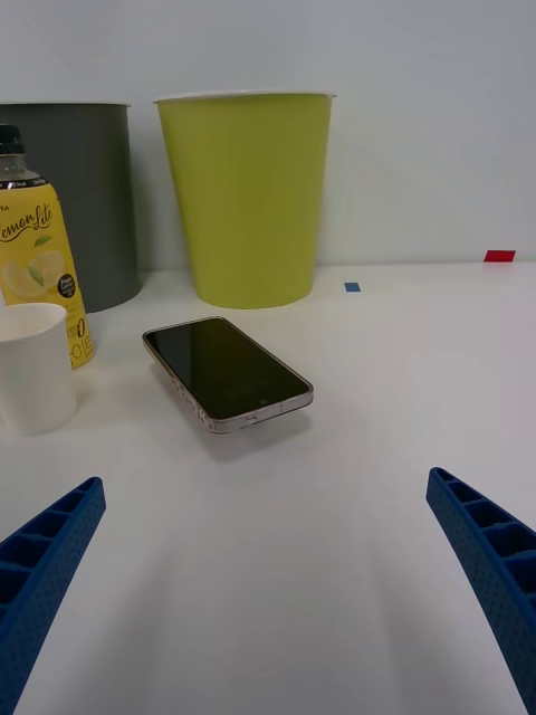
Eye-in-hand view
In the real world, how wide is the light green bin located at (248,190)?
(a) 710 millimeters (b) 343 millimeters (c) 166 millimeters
c
